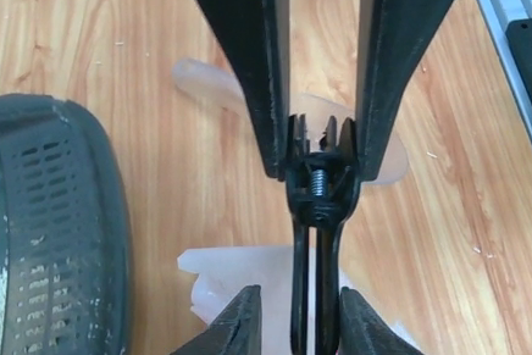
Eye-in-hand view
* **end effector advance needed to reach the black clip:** 29 millimeters
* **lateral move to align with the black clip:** right 8 millimeters
